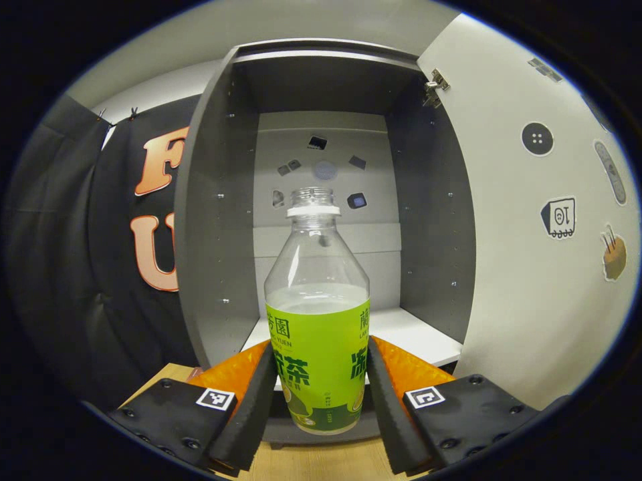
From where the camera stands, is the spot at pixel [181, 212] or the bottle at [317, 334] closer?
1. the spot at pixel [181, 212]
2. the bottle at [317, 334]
2

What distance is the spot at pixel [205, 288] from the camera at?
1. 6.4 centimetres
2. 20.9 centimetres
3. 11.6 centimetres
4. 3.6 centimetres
2

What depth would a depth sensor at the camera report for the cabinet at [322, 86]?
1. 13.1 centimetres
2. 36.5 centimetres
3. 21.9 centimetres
2

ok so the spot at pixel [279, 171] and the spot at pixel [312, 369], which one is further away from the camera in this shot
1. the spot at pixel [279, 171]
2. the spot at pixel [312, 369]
1

